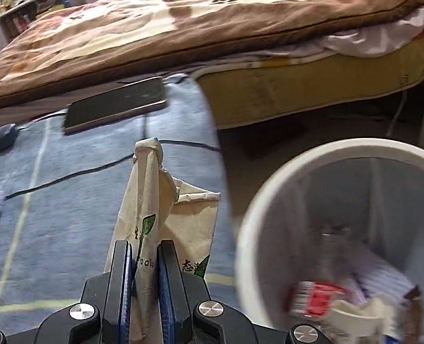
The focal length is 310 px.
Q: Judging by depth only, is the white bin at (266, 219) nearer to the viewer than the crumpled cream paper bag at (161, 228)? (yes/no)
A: No
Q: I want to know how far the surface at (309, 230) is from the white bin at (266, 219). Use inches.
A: 3.6 inches
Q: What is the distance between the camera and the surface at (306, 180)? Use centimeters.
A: 28.3 centimeters
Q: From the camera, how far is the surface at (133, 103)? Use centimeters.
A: 40.9 centimeters
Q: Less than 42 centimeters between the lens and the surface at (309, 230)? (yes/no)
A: Yes
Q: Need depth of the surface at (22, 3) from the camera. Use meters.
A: 1.887 meters
